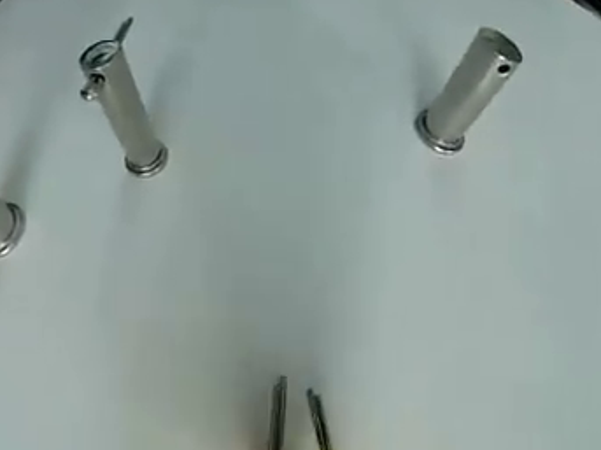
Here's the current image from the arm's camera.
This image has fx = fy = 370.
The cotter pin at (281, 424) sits 113 millimeters from the camera.
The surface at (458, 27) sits 221 millimeters from the camera.
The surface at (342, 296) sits 134 millimeters from the camera.
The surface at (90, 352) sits 113 millimeters from the camera.
